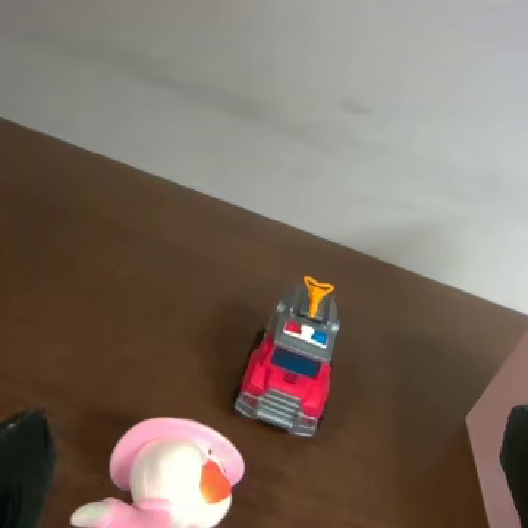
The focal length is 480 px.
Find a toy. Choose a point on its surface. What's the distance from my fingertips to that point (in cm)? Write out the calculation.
Where the fingertips would meet: at (276, 433), depth ~ 9.5 cm
Toy: at (288, 374), depth ~ 31.2 cm
Ahead = object depth - fingertip depth = 31.2 - 9.5 = 21.7 cm
Right of the fingertips ~ 0.5 cm
Down from the fingertips ~ 3.8 cm
Total distance = sqrt(ahead**2 + right**2 + down**2) = sqrt(21.7**2 + 0.5**2 + 3.8**2) = 22.0 cm
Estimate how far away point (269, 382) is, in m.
0.308
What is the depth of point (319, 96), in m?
0.564
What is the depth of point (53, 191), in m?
0.522
